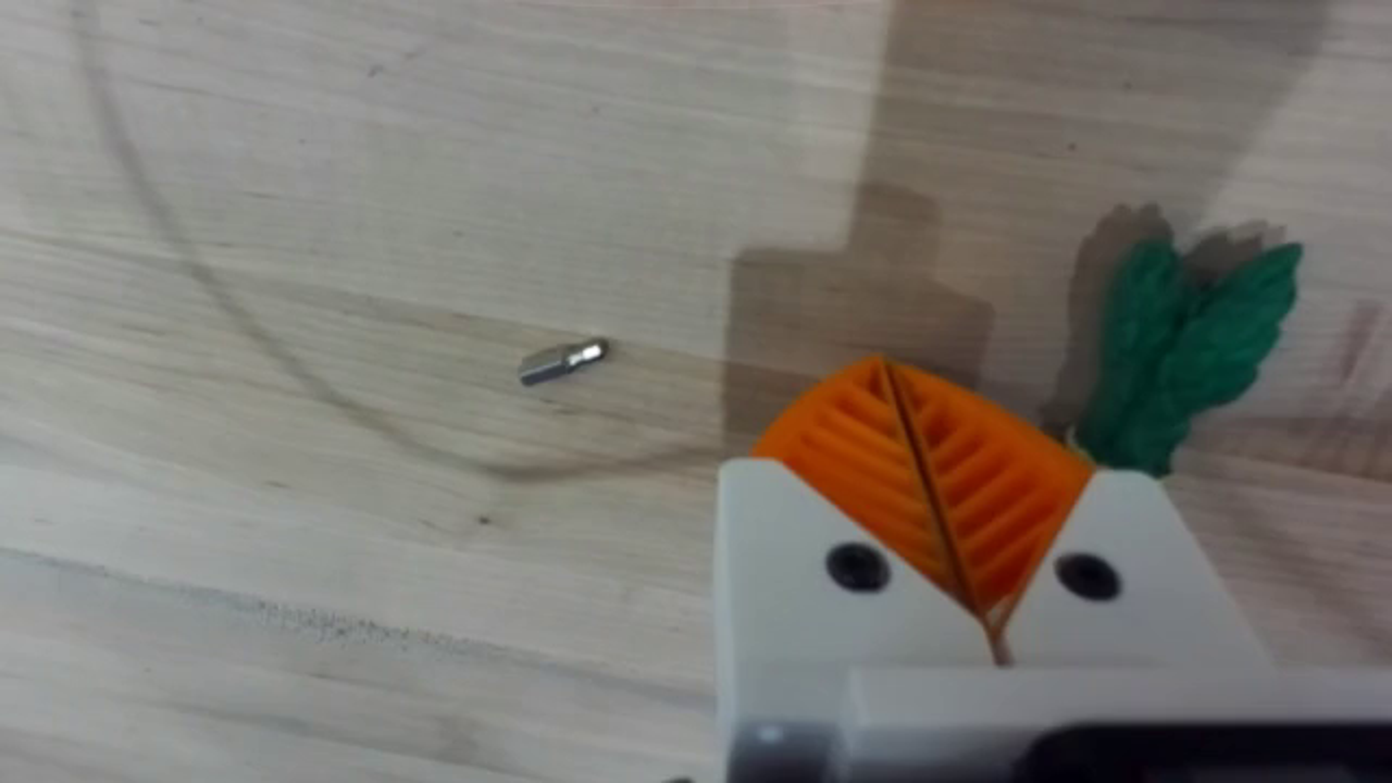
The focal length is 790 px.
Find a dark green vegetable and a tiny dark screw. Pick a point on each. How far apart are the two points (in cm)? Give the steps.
Dark green vegetable: pixel (1186, 346), depth ≈ 16.1 cm
Tiny dark screw: pixel (564, 362), depth ≈ 19.8 cm
Difference across the image ≈ 13.2 cm
Depth difference = 19.8 − 16.1 = 3.7 cm
Distance = √(difference across the image² + depth difference²) = √(13.2² + 3.7²) = 13.7 cm
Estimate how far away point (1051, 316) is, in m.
0.18
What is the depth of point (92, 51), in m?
0.17
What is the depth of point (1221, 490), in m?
0.20
